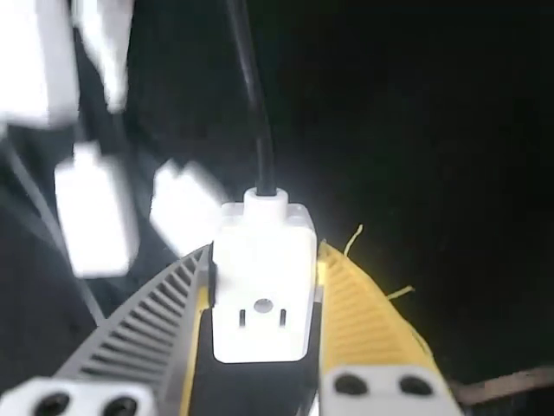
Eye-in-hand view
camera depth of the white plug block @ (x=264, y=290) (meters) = 0.127
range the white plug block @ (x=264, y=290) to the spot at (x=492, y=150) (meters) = 0.144
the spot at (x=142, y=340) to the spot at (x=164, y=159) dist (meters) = 0.125
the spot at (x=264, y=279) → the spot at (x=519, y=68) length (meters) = 0.156
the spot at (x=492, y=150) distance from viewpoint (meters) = 0.197
